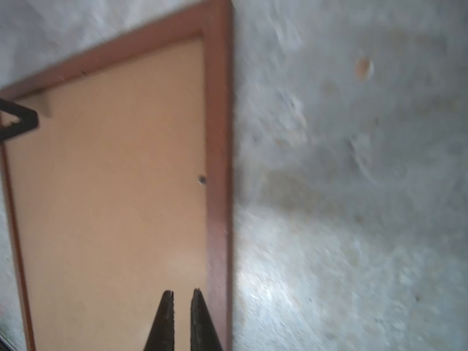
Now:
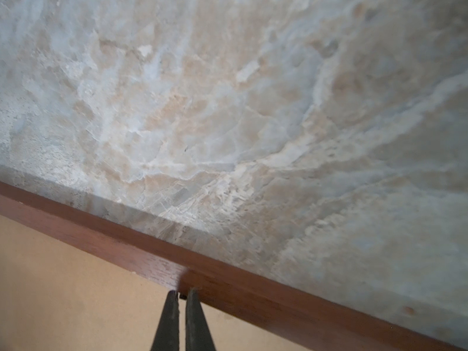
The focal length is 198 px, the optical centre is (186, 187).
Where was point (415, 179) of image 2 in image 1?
out of view
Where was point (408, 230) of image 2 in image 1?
out of view
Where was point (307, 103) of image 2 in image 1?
out of view
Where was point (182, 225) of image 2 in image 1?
[88, 49]
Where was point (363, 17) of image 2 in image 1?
out of view
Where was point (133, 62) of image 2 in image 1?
out of view
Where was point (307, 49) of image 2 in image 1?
out of view
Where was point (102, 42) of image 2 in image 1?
out of view
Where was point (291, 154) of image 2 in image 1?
out of view
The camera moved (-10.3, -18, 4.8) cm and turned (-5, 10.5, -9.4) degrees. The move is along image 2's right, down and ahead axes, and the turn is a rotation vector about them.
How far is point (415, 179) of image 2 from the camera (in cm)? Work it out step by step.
Same point in image 1: out of view, so can't triangulate
Estimated depth ≈ 7.7 cm
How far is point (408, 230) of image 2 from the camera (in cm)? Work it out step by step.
Same point in image 1: out of view, so can't triangulate
Estimated depth ≈ 8.0 cm
